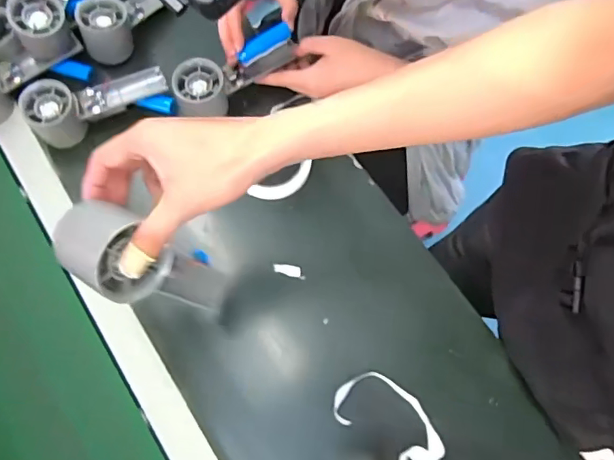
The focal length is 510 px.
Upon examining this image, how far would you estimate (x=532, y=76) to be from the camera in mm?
315

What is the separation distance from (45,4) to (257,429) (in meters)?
0.514

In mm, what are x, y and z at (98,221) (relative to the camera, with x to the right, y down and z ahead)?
(-140, -5, 340)

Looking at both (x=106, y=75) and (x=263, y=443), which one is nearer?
(x=263, y=443)

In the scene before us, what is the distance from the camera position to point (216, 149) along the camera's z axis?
12.25 inches

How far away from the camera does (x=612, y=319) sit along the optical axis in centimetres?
35.8

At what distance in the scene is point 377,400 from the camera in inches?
20.06

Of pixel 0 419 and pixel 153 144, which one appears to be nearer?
pixel 153 144

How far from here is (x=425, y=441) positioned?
0.490 m

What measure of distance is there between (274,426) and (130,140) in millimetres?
326

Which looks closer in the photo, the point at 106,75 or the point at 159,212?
the point at 159,212

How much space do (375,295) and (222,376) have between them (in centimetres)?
18.2

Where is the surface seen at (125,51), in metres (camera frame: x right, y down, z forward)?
(-0.223, -0.219, 0.620)

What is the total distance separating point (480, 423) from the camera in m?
0.500

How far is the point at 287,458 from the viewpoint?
50.4 centimetres

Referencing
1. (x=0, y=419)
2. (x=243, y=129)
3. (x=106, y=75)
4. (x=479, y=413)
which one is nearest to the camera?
(x=243, y=129)

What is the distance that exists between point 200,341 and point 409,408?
224mm

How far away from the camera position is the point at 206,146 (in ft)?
1.024

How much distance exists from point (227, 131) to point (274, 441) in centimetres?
33.6

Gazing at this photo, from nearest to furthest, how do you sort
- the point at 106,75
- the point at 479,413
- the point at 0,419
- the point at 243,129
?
the point at 243,129 < the point at 479,413 < the point at 0,419 < the point at 106,75

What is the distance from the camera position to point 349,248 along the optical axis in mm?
555

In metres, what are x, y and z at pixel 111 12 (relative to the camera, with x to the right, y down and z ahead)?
(-0.233, -0.260, 0.604)

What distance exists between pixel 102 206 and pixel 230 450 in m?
0.289
